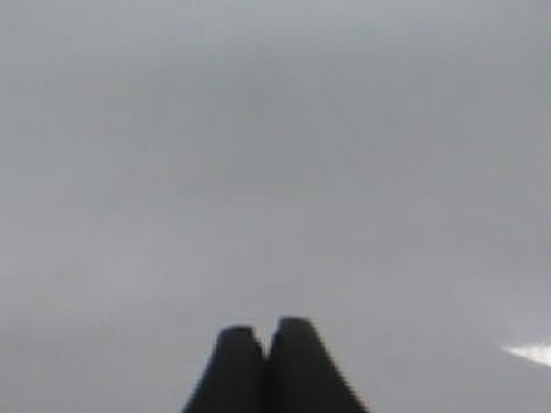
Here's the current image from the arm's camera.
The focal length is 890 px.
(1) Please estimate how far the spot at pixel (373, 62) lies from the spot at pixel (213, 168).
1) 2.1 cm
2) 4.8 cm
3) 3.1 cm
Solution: 2
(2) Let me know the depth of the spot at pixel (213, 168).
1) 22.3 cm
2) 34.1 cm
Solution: 1
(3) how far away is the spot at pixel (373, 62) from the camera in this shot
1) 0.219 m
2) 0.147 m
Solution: 1
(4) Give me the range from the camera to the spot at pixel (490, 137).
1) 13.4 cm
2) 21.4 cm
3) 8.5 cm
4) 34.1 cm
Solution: 2
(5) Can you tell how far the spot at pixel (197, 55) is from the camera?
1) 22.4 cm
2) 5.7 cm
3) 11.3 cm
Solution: 1
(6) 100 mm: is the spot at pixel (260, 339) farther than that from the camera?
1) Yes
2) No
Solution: 1
